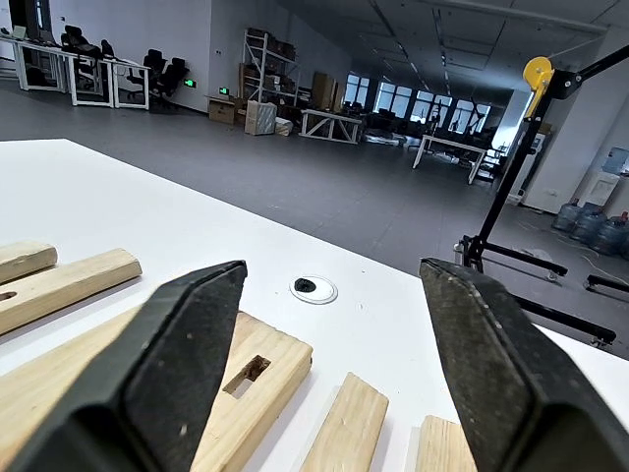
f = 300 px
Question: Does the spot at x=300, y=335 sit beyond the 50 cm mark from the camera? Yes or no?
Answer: no

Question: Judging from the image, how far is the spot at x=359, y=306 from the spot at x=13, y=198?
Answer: 49.8 cm

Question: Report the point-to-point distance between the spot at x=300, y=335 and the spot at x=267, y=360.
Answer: 7.0 cm

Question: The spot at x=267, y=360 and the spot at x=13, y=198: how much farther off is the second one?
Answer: 18.7 cm

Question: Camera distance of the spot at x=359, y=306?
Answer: 35.3 cm

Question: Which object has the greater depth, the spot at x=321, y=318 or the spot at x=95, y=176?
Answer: the spot at x=95, y=176

